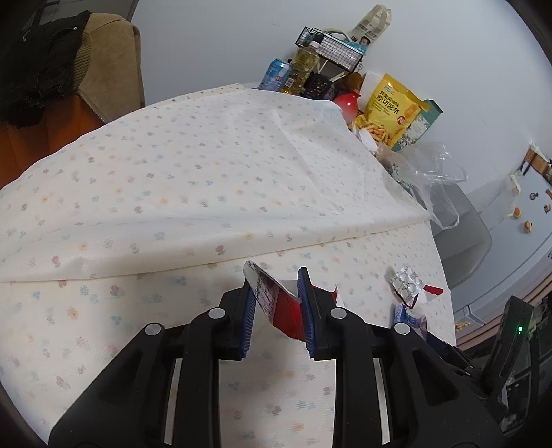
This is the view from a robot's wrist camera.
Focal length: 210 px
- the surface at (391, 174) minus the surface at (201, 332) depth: 0.443m.
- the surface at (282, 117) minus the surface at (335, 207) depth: 0.122m.
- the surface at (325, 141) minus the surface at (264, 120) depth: 0.064m.
